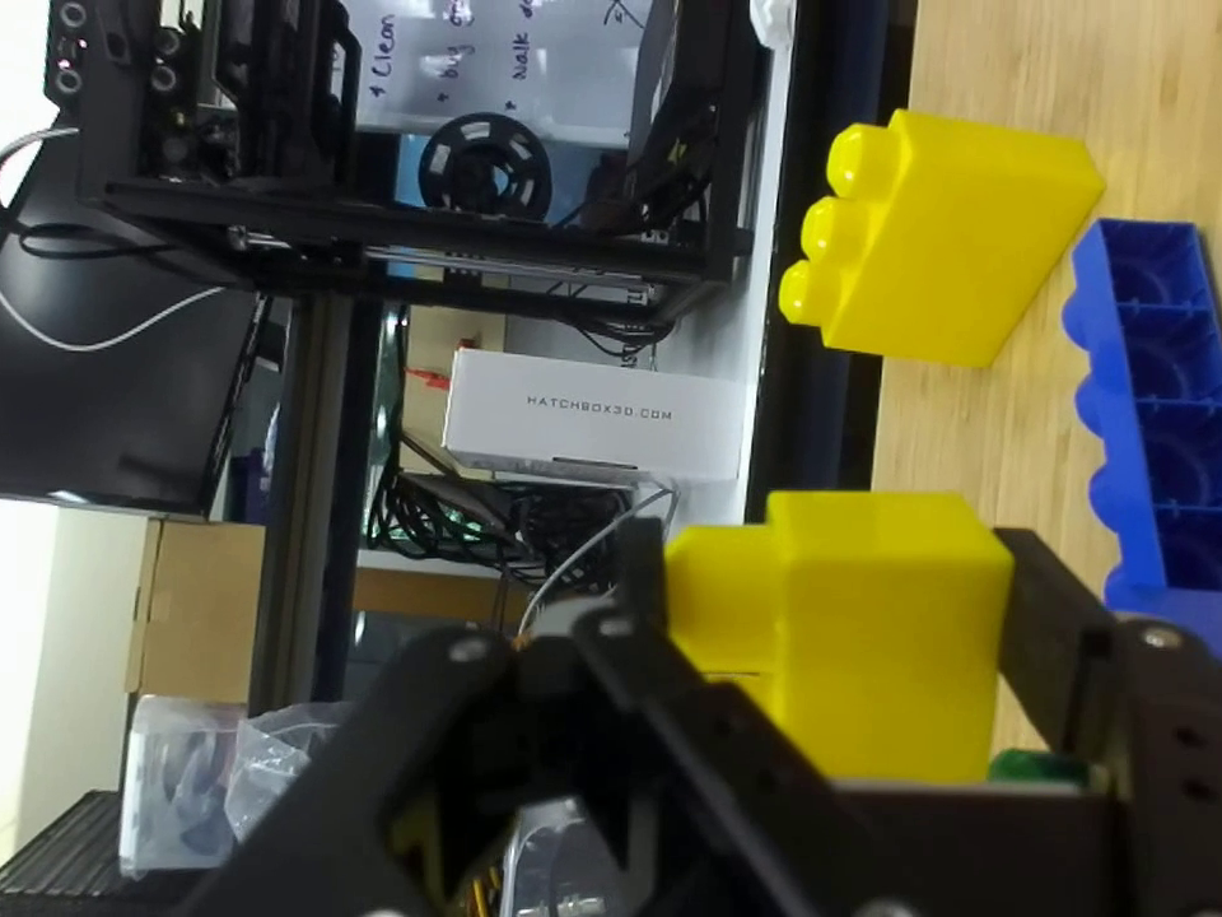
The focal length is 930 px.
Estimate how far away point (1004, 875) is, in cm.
8.5
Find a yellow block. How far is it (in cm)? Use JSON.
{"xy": [937, 240], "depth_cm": 37.0}
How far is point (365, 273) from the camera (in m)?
1.020
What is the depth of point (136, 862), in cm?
120.8
